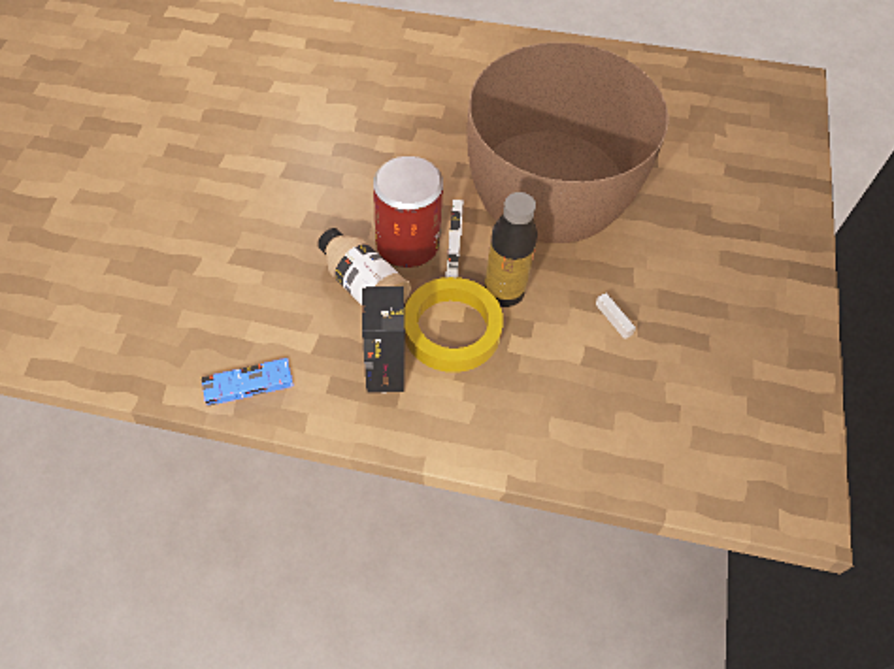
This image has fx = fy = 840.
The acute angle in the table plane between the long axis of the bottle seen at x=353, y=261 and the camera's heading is 47 deg.
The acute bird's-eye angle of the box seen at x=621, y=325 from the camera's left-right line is 59 deg.
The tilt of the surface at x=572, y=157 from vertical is 90 deg.
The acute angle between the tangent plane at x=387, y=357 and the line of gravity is 0 deg.
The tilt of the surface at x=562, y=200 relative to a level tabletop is 88 deg.
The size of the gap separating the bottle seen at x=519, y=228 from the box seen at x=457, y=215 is 3.1 centimetres.
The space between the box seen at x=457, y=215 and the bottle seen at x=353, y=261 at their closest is 4.5 centimetres.
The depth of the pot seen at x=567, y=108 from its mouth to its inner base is 12.0 centimetres.
